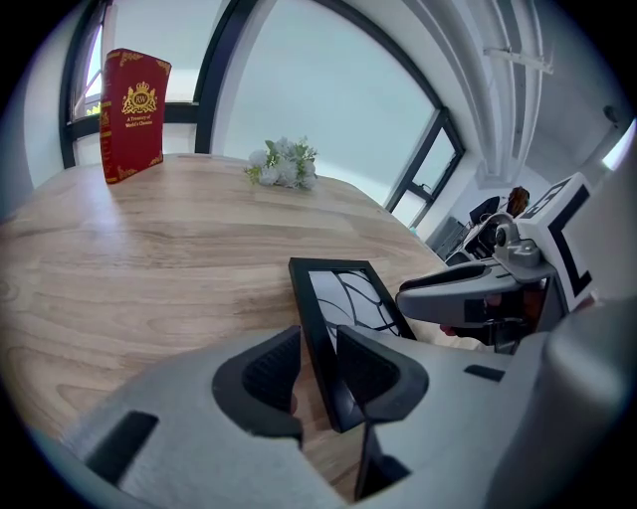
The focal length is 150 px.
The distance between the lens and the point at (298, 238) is 21.0cm.
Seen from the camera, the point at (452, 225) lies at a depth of 203.9cm.
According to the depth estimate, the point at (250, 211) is 21.9cm from the camera.
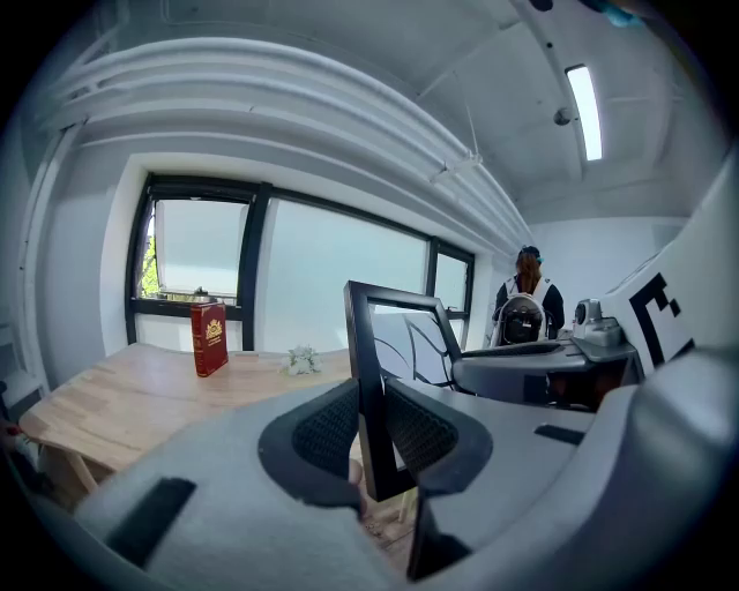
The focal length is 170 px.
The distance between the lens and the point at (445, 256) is 202.5cm.
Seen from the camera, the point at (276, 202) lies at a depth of 109.3cm.
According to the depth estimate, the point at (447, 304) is 211.6cm from the camera.
